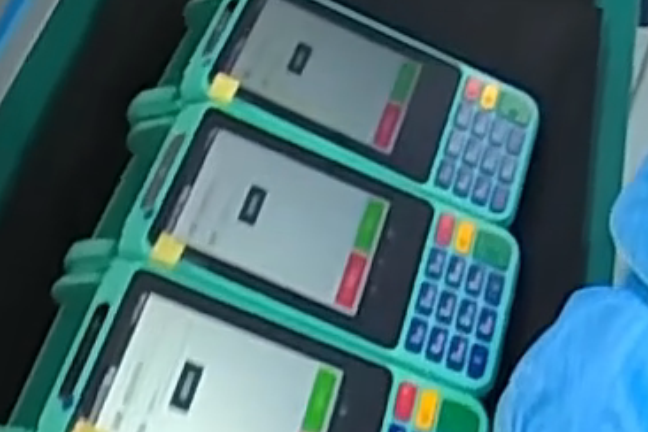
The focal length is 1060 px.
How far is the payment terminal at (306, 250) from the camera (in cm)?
42.5
